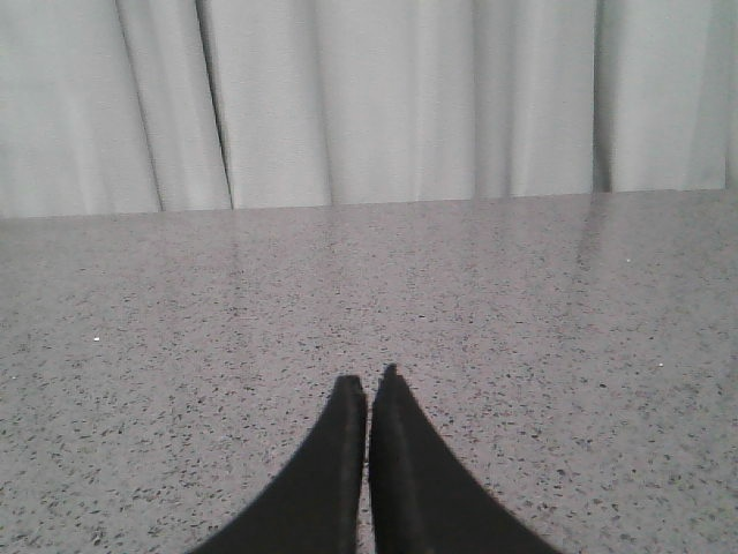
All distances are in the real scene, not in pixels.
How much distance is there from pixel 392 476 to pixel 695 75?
2.096 feet

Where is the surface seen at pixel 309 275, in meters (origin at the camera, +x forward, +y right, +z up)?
(0.437, -0.047, -0.016)

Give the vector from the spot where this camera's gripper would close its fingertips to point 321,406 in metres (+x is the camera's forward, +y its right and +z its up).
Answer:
(0.165, -0.024, -0.042)

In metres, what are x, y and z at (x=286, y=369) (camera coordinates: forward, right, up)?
(0.313, -0.046, -0.064)

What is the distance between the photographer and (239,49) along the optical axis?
0.543 meters

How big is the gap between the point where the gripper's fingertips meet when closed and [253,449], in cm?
15.6

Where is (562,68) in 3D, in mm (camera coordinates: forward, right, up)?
(584, 196, 189)

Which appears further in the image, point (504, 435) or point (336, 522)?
point (504, 435)

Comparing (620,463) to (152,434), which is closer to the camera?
(620,463)

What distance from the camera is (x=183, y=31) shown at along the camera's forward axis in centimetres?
53.1

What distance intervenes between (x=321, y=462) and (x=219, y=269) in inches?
15.31

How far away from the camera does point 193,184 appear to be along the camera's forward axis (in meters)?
0.589

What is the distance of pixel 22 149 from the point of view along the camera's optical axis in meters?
0.560

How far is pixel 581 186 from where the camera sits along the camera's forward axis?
63.8cm

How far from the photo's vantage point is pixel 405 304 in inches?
15.24

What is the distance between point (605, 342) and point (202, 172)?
16.49 inches

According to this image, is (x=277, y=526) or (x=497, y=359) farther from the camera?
(x=497, y=359)

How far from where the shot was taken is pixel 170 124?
0.568 m

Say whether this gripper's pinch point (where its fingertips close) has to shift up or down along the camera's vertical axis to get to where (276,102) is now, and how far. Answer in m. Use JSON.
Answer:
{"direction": "up", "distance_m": 0.183}

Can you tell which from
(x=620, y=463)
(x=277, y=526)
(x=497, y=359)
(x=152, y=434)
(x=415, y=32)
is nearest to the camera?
(x=277, y=526)

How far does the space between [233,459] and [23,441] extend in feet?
0.327

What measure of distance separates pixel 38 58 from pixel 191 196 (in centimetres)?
18.2

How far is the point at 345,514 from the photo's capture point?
6.8cm

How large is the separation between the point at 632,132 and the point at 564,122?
76 mm

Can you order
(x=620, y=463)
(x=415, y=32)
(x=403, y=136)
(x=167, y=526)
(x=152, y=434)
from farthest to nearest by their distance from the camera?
(x=403, y=136) > (x=415, y=32) > (x=152, y=434) > (x=620, y=463) > (x=167, y=526)

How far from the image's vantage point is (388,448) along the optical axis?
0.287 ft

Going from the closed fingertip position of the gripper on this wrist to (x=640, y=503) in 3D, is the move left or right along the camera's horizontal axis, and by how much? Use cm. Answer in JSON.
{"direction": "right", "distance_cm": 10.5}
